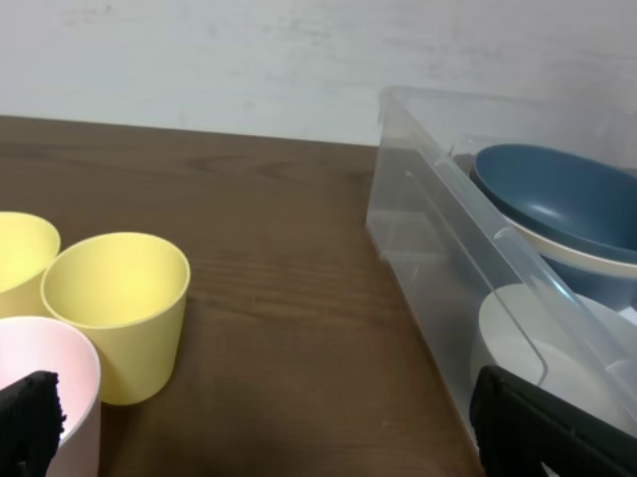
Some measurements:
Q1. If the camera wanted to lean toward the yellow cup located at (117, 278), which way would it lean, left or right?
A1. left

Q2. Swinging the camera to the left, is the yellow cup lost from view later or earlier than the middle of the current shot?
A2. later

